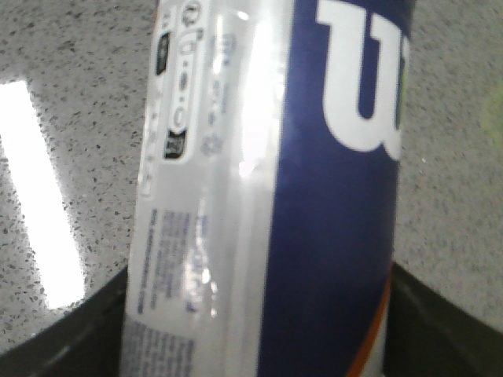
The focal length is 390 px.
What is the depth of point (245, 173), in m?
0.068
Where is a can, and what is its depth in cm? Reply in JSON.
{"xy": [262, 243], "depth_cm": 6.7}
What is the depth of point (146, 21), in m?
0.234
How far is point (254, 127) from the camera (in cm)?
6.9
